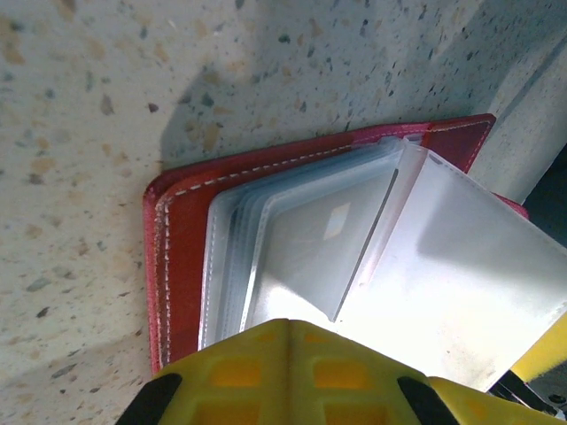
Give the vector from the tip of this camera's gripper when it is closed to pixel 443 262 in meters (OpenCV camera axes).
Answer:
(0.055, -0.017, 0.027)

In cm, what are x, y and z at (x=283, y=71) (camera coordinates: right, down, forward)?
(0.0, -2.8, 6.9)

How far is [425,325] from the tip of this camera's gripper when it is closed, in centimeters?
6.7

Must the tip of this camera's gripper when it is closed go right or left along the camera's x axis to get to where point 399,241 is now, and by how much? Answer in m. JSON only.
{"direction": "right", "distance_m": 0.043}

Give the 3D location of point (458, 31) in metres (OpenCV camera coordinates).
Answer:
(0.056, -0.057, 0.108)

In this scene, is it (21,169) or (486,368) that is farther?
(486,368)

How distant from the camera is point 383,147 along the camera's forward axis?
0.336 ft

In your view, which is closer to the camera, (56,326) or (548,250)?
(56,326)

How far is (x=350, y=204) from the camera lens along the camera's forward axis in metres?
0.10

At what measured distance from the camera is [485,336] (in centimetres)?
12.1

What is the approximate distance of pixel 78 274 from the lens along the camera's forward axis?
0.06 m

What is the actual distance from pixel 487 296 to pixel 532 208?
638 millimetres

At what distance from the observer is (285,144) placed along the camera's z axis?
0.265 feet

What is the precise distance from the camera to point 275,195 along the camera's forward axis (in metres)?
0.07

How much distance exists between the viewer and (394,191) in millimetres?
117

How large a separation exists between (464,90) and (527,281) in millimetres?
78

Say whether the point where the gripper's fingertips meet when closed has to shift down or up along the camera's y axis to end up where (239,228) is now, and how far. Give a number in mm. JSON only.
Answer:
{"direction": "up", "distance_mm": 31}

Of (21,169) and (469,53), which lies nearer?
(21,169)

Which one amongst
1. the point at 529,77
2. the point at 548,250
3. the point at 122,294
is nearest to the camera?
the point at 122,294

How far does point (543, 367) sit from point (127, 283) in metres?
0.16

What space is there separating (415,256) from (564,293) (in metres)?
0.04

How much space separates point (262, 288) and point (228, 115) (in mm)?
44

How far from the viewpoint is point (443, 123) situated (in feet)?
0.43

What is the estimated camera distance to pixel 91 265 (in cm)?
6.4

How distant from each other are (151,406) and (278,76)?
2.50 inches

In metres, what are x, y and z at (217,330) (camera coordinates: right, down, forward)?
(-0.018, 0.032, 0.092)

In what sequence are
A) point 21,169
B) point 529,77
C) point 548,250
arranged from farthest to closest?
point 529,77 → point 548,250 → point 21,169
